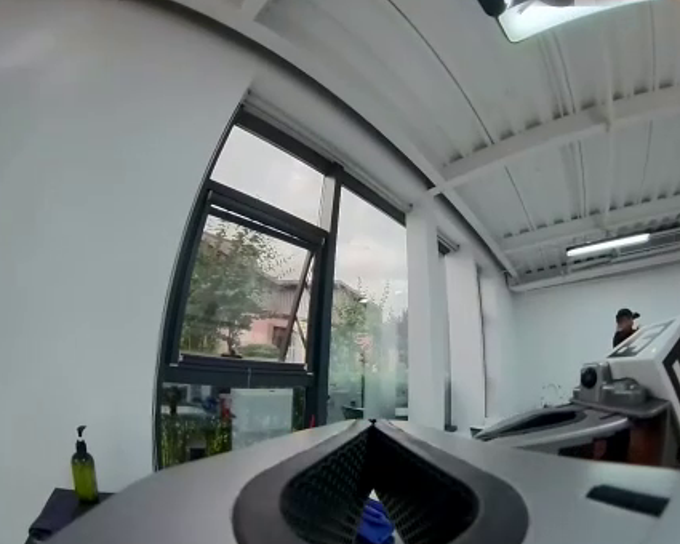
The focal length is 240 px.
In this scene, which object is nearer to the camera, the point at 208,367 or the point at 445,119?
the point at 208,367

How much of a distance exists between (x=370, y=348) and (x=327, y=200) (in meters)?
1.13

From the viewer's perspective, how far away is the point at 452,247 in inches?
105.86

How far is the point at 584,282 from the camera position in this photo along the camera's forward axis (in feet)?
9.13

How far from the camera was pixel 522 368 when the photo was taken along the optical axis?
10.097 ft

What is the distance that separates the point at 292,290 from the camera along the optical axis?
1.36m

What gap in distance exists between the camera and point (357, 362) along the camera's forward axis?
168.1 centimetres

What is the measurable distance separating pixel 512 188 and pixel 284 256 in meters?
2.37

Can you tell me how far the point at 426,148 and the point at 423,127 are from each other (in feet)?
0.67

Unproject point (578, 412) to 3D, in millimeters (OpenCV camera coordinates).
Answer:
(167, 95, 103)

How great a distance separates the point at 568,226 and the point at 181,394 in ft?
14.07

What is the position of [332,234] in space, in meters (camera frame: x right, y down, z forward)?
(-0.052, -0.238, 1.529)

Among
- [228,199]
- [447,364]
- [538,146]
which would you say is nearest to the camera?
[228,199]

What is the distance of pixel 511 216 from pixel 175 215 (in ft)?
10.63

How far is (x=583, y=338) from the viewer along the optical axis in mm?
2553

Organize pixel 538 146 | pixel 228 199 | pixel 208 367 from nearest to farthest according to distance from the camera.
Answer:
pixel 208 367, pixel 228 199, pixel 538 146

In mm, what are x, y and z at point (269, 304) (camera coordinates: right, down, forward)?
(-374, 168, 1258)

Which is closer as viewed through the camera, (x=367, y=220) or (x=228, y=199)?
(x=228, y=199)

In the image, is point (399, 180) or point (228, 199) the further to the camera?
point (399, 180)

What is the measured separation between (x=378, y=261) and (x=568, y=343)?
3.51 meters

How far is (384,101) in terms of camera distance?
1542mm

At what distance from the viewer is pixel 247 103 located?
129.5cm

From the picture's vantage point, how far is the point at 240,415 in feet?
4.12
